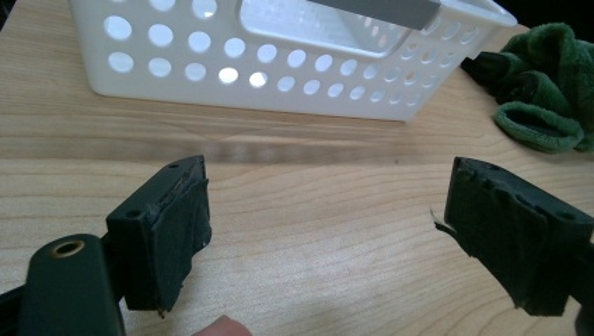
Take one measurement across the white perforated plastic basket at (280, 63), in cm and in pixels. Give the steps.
Physical size ≈ 19.2 cm
Opposite edges: (84, 60), (461, 60)
Size in pixels = 461 - 84 = 377 px
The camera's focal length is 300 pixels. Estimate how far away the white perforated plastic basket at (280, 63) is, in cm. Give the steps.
Depth = focal length · physical size / size in pixels = 300 · 19.2 / 377 = 15.3 cm
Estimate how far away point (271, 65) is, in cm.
15.0
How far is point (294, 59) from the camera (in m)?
0.149
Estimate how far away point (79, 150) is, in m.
0.124
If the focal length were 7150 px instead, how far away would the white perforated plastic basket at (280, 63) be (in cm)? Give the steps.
Depth = focal length · physical size / size in pixels = 7150 · 19.2 / 377 = 364.1 cm
